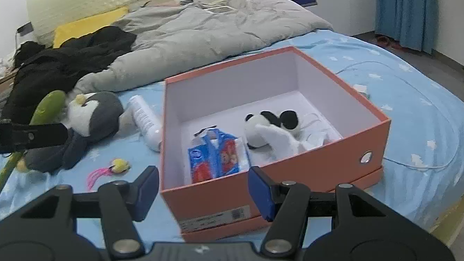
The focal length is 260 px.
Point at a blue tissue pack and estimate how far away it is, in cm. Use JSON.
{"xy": [217, 157], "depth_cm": 37.4}
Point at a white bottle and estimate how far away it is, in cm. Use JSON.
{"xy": [147, 117], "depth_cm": 57.3}
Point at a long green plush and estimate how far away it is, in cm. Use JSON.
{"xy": [7, 170], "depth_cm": 47.7}
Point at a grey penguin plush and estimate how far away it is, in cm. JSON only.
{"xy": [88, 117], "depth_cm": 57.6}
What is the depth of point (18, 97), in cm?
70.3
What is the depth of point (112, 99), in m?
0.627
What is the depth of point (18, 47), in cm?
181.4
